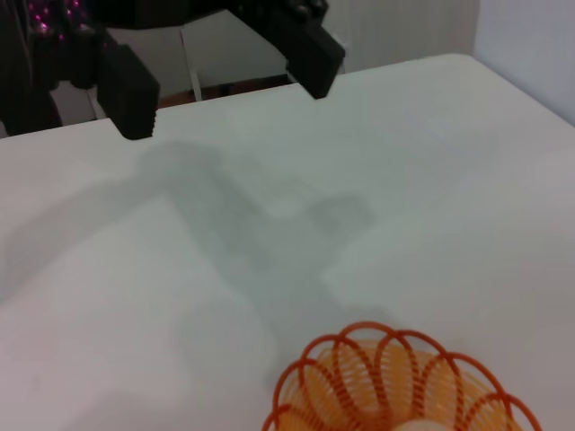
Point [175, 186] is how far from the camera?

Depth: 20.0 inches.

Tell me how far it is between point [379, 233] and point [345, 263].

Around 1.7 inches.

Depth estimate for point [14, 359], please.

Roughly 14.4 inches.

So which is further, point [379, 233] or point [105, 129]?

Probably point [105, 129].

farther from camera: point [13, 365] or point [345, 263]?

Point [345, 263] sits farther back.

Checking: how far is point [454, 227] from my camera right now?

17.6 inches or so.

